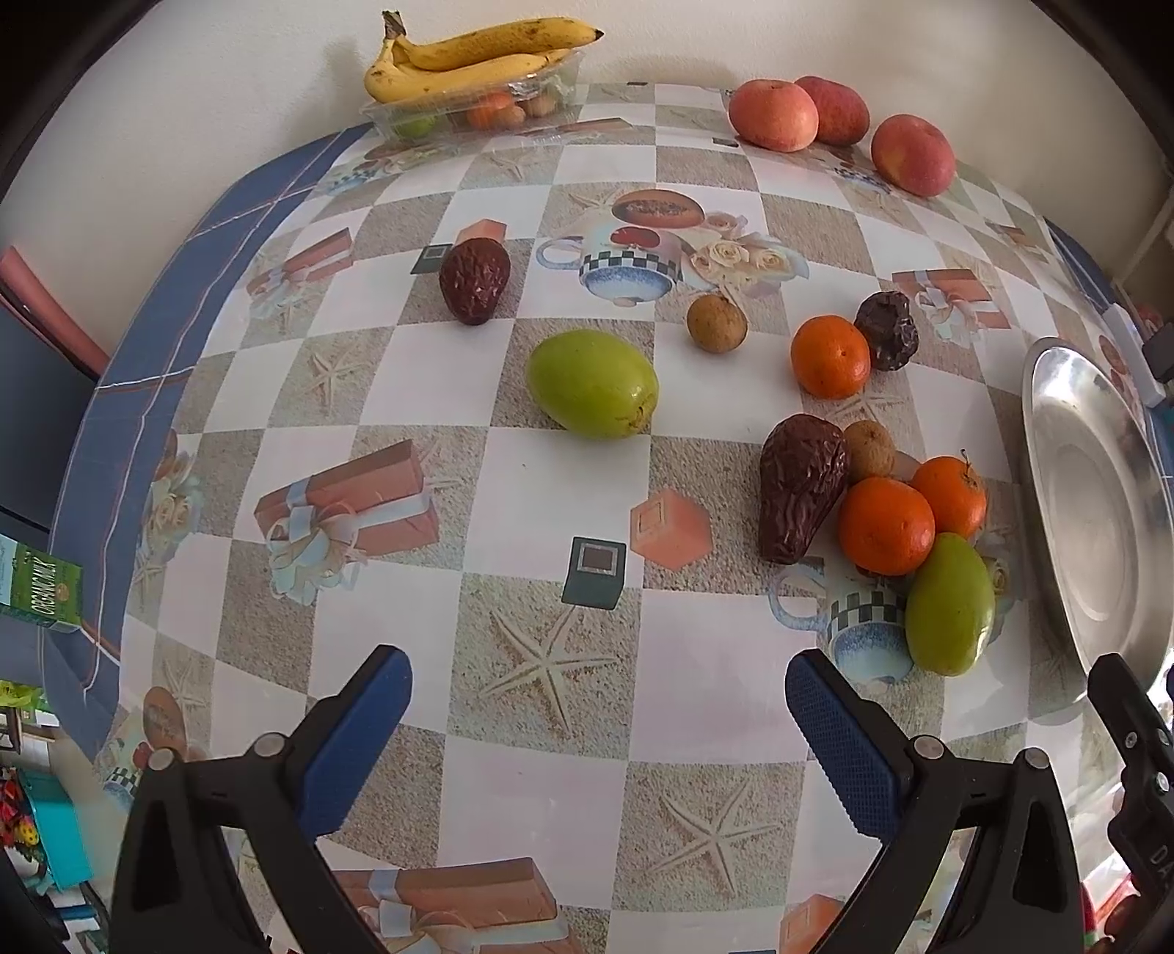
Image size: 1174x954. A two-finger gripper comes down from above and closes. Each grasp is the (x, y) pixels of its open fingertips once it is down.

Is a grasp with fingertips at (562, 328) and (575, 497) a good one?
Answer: Yes

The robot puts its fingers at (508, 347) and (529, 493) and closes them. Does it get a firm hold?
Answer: No

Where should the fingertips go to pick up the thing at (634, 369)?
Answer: [[509, 396], [679, 403]]

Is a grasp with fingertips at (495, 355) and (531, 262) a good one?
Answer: No

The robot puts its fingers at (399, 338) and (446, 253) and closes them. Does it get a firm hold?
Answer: No

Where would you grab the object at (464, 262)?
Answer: [[427, 312], [536, 270]]

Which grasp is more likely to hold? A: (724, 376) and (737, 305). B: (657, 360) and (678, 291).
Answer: A

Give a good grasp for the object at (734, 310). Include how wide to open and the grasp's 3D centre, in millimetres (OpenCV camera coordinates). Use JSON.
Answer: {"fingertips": [[676, 378], [750, 301]], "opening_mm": 63, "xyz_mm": [54, -80, 184]}

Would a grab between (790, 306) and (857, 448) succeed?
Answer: No

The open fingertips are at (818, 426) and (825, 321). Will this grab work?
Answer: Yes

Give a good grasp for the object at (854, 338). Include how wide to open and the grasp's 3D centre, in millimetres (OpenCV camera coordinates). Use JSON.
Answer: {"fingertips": [[743, 377], [886, 360]], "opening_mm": 81, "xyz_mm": [102, -67, 175]}

